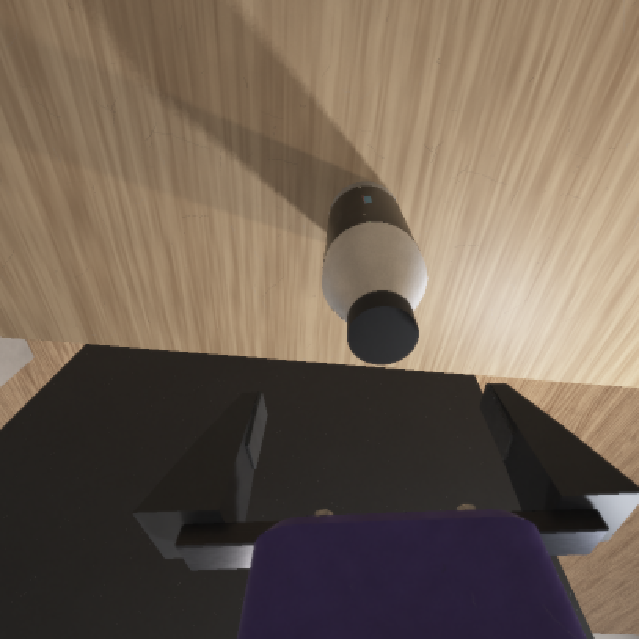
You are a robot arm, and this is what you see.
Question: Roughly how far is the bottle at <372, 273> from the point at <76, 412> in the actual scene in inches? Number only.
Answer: 31.6

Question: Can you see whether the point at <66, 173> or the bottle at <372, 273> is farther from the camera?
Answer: point at <66, 173>

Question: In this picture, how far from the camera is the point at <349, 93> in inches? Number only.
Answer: 9.2

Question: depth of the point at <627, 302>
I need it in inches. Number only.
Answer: 11.7

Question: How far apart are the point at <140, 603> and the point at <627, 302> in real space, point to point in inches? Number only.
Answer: 26.6

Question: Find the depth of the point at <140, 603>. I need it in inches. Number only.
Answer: 18.8

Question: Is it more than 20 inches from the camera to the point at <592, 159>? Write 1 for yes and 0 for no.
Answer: 0

